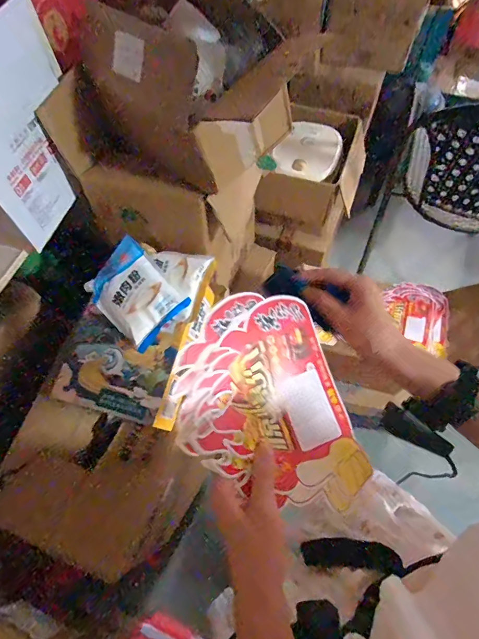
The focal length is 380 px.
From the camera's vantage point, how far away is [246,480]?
327mm

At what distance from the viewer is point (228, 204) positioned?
3.930 feet

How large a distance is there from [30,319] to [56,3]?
68.5cm

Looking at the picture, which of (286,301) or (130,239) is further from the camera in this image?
(130,239)

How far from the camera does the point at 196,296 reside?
782 mm

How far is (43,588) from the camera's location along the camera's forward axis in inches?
27.57

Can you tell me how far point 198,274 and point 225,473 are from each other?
53.2cm

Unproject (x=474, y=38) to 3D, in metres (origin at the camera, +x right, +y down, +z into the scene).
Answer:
(1.020, -1.219, 1.654)

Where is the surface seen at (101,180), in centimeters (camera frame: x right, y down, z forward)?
(-28.3, -28.4, 78.1)

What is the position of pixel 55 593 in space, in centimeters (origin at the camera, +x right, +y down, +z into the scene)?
(-34.2, 50.8, 70.6)

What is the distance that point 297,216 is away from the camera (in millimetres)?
1321

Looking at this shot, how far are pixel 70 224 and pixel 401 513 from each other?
786mm

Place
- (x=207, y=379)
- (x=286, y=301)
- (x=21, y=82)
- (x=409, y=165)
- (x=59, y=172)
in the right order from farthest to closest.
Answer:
(x=409, y=165) > (x=59, y=172) > (x=21, y=82) > (x=286, y=301) > (x=207, y=379)

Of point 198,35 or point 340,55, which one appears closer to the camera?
point 198,35

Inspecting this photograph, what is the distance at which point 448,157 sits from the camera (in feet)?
3.270

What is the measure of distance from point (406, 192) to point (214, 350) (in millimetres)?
1344

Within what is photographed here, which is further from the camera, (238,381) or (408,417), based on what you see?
(408,417)

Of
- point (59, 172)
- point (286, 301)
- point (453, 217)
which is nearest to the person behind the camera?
point (286, 301)

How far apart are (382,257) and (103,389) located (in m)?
1.539

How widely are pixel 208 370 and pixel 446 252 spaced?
1.701m

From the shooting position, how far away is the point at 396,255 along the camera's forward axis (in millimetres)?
1829

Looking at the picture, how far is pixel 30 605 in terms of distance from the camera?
675mm

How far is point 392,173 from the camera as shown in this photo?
55.43 inches
